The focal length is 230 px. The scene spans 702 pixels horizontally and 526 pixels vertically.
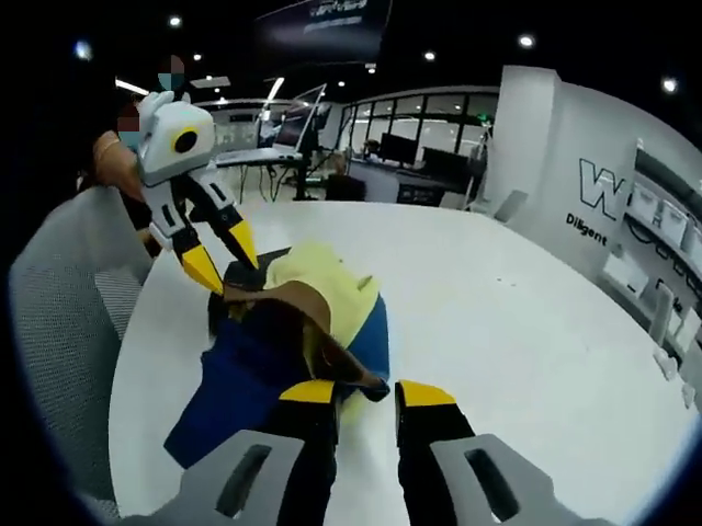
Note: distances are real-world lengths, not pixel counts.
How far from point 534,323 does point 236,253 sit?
1.366ft

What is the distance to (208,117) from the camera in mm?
132

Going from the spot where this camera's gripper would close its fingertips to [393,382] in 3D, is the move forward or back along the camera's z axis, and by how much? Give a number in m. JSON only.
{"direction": "forward", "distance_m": 0.056}

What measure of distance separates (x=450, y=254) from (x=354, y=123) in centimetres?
616.8

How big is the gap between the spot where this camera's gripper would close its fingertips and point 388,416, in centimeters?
6.2

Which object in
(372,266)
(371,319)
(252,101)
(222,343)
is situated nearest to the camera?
(222,343)

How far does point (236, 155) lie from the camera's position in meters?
0.590

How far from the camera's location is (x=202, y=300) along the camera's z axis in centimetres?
22.3

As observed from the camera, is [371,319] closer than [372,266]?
Yes

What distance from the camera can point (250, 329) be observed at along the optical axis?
0.150m

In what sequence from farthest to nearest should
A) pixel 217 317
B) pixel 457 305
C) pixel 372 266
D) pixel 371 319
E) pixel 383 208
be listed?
pixel 383 208 > pixel 372 266 > pixel 457 305 > pixel 217 317 > pixel 371 319

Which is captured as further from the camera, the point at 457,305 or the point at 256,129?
the point at 256,129

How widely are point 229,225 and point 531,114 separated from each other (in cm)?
275.5

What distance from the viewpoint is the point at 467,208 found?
7.446ft

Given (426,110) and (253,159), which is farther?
(426,110)

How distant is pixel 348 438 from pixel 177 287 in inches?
10.62

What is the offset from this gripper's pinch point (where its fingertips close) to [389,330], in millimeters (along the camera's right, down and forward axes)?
(17, 5, 114)

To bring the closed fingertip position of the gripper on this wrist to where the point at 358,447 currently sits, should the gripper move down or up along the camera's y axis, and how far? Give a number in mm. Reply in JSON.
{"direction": "down", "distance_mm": 66}

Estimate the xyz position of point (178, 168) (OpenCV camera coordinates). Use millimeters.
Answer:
(-171, -98, 145)

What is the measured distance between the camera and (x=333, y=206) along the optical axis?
628 mm

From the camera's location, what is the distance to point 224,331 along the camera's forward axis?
145 millimetres

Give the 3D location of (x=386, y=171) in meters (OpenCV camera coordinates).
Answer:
(0.226, -1.013, 2.118)

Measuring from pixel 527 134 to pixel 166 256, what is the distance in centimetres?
275.9

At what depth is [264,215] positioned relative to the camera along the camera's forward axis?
0.492 m

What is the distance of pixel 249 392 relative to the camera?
129 millimetres

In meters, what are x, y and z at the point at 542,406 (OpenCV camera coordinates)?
(0.191, 0.141, 0.161)

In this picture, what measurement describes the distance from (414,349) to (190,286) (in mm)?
283
